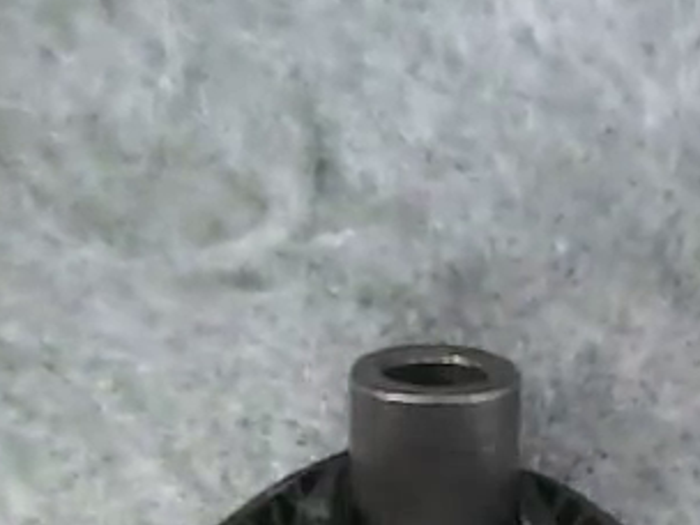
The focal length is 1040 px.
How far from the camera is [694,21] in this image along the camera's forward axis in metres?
0.117

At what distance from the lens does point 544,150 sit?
122 millimetres

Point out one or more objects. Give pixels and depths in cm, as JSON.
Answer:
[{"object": "sleeve", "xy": [434, 512], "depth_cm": 11.0}]

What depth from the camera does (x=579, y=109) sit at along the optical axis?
12.0 cm

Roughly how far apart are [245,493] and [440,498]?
3.3 cm

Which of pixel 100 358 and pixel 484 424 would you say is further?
pixel 100 358

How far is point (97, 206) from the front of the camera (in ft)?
0.423

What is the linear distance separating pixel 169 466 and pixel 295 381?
0.020 meters

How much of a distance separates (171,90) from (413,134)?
2.8 centimetres

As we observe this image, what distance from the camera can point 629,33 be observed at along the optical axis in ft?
0.389

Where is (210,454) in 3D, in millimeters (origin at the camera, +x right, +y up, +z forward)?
(-17, -24, 133)

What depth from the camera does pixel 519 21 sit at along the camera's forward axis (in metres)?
0.120

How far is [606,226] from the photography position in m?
0.122

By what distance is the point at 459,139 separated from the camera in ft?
0.403

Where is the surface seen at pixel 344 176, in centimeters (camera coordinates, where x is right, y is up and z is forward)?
(-0.1, 1.0, 12.5)

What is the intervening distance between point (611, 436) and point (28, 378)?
7.2 centimetres
